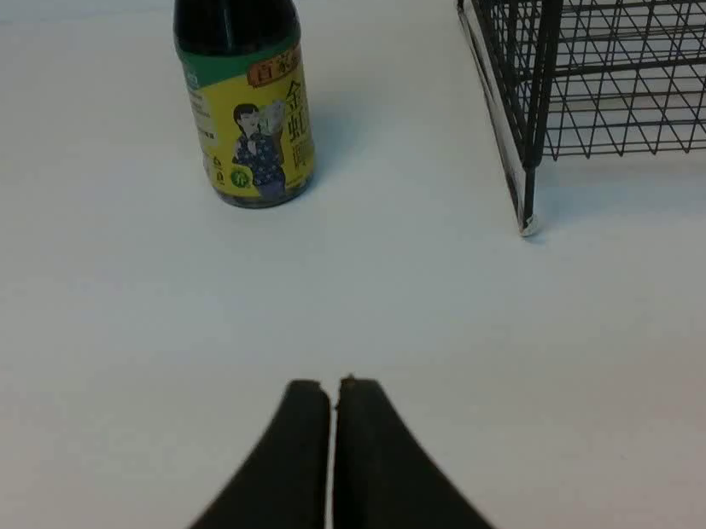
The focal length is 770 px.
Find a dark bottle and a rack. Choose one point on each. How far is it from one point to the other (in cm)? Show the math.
Dark bottle: at (235, 18), depth ~ 31.8 cm
Rack: at (664, 39), depth ~ 46.1 cm
Offset in the image plane ~ 24.2 cm
Depth offset = 46.1 - 31.8 = 14.3 cm
Total distance = sqrt(offset in the image plane**2 + depth offset**2) = sqrt(24.2**2 + 14.3**2) = 28.1 cm
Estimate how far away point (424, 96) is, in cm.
44.9
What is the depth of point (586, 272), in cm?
33.1
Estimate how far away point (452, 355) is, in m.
0.30
